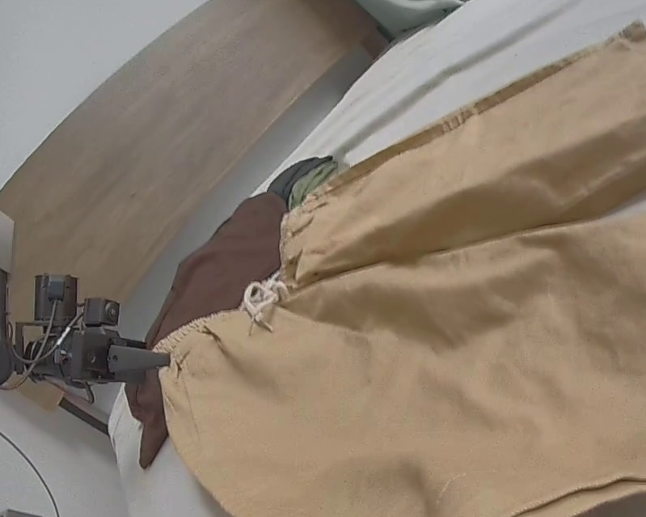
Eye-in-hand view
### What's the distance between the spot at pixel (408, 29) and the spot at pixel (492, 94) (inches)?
approx. 41 inches

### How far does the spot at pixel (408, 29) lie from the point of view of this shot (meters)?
approx. 1.28 meters

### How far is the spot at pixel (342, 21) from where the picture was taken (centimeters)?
approx. 133 centimeters

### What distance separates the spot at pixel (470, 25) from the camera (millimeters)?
approx. 826 millimeters

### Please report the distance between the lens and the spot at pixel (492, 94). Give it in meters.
approx. 0.40 meters

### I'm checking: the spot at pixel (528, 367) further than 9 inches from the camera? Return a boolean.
false

